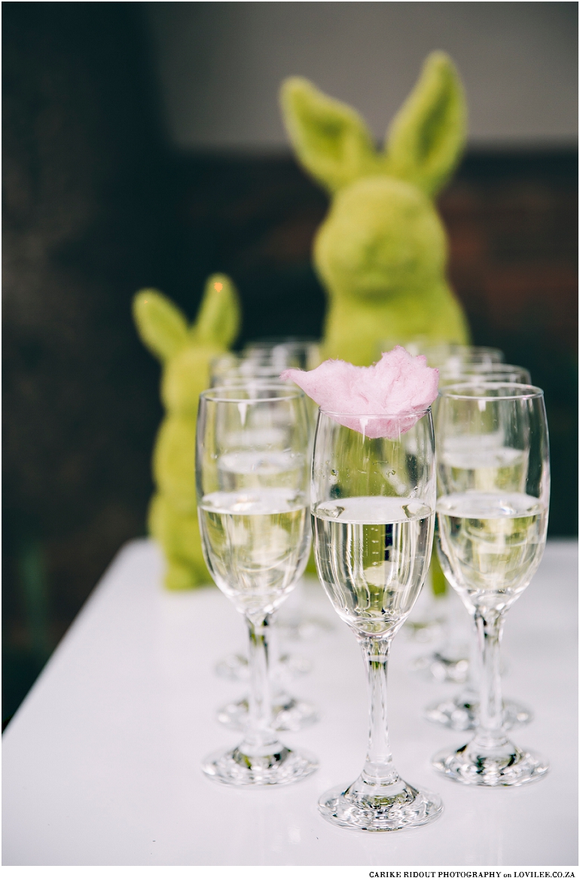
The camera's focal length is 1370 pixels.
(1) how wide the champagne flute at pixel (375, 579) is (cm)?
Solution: 4.9
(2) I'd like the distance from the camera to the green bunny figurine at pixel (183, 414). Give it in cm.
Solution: 100.6
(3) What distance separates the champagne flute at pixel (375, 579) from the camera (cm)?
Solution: 65.5
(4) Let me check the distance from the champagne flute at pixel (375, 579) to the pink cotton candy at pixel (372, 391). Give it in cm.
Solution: 9.0
